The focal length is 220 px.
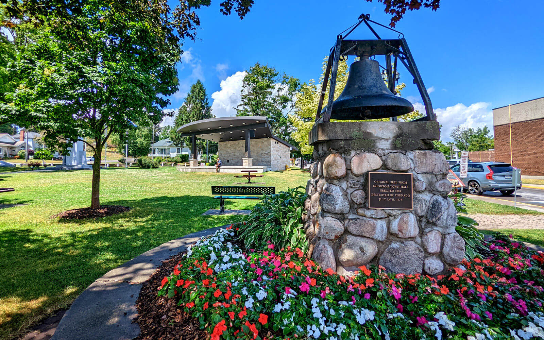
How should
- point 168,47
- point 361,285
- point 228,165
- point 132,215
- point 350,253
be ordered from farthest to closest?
point 228,165 → point 132,215 → point 168,47 → point 350,253 → point 361,285

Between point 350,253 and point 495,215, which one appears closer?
point 350,253

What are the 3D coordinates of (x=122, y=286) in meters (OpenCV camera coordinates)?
(-1.64, 1.28, 2.41)

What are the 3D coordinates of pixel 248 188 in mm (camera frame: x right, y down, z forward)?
(-749, 590, 6875)

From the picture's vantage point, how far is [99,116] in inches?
255

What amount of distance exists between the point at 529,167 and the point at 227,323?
30970 millimetres

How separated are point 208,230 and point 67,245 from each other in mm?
2674

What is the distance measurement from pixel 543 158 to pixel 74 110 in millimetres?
32161

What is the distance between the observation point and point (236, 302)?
1.86 metres

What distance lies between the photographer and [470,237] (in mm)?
3064

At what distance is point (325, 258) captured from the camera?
2473 millimetres

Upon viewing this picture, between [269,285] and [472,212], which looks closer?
[269,285]

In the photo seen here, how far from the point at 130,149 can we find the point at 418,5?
46455 mm

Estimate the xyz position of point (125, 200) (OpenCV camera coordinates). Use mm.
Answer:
(-5834, 1199, 8766)

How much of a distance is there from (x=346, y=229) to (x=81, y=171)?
1070 inches

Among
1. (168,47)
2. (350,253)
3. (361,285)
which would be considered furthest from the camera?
(168,47)

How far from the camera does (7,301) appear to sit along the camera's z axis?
99.7 inches

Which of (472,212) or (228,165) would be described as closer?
(472,212)

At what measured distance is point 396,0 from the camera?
10.8 ft

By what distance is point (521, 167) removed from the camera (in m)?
21.2

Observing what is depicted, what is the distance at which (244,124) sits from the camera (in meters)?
20.8

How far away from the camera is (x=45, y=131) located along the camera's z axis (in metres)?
6.30

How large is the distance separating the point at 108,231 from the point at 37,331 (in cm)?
336
